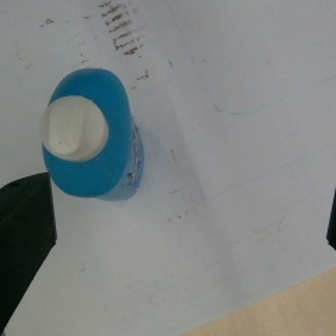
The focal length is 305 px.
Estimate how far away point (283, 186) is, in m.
0.338
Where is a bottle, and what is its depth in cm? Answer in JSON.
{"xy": [90, 143], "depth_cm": 14.7}
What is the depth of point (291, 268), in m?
0.329
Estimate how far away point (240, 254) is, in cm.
33.0
